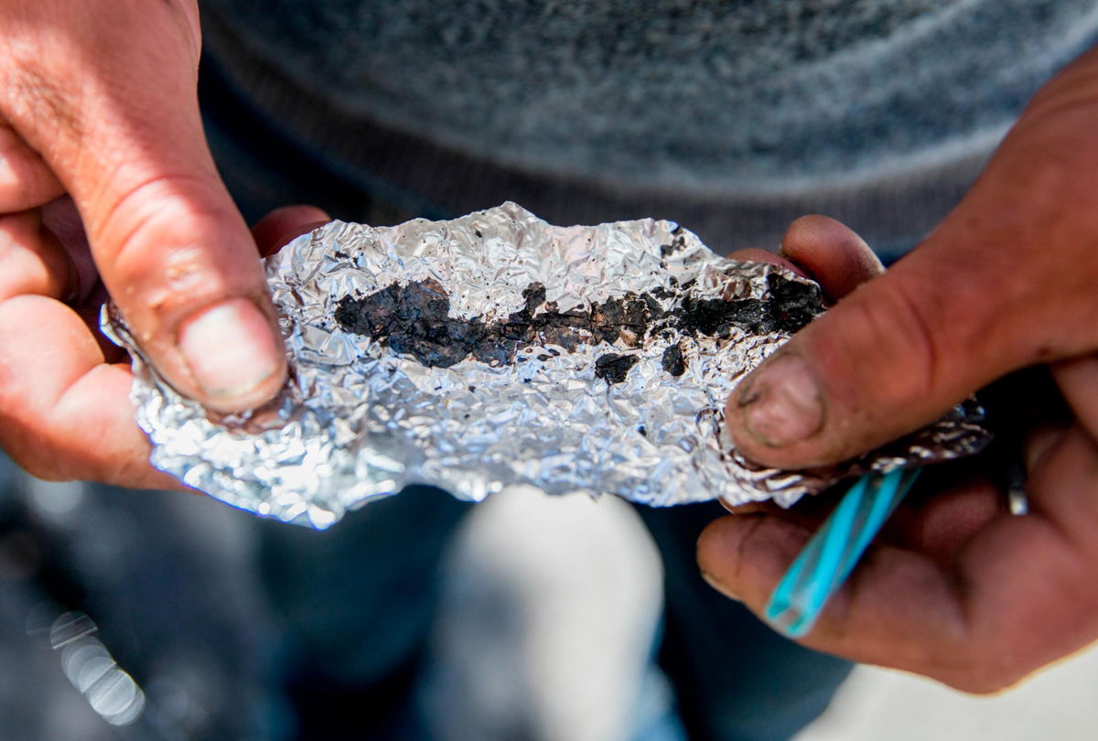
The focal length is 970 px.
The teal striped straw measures 0.8 centimetres across.
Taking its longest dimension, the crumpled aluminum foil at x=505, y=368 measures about 15.8 centimetres.
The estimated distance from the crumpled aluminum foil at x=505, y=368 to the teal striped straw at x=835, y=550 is 7.0 centimetres.
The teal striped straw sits 15.0 centimetres from the camera.
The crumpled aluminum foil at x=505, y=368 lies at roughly 18.5 centimetres from the camera.
